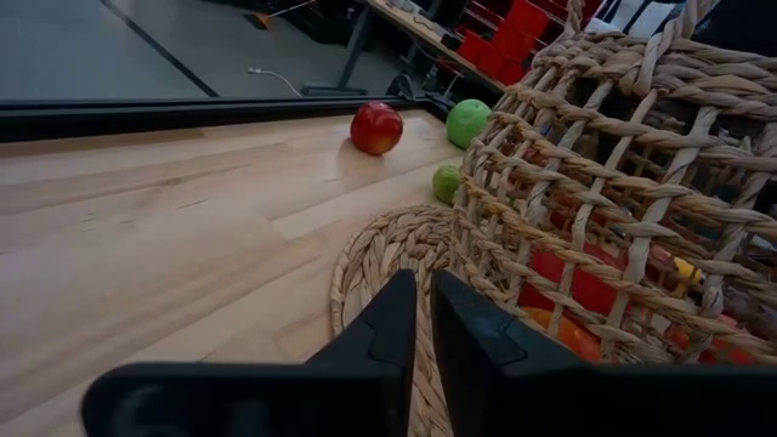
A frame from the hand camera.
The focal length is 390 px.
(1) Which sits closer to the camera, the green apple at pixel <468, 117> or the green wrinkled fruit at pixel <446, 181>, in this frame?
[A] the green apple
[B] the green wrinkled fruit
Solution: [B] the green wrinkled fruit
(2) How far would I have to move to get from the green wrinkled fruit at pixel <446, 181> to the green apple at pixel <468, 117> in a straight line?
[A] 9 in
[B] 17 in
Solution: [A] 9 in
(3) How far is the red apple at pixel <376, 125> from where the picture was taken?
[A] 32 in
[B] 11 in
[C] 7 in
[D] 19 in
Solution: [D] 19 in
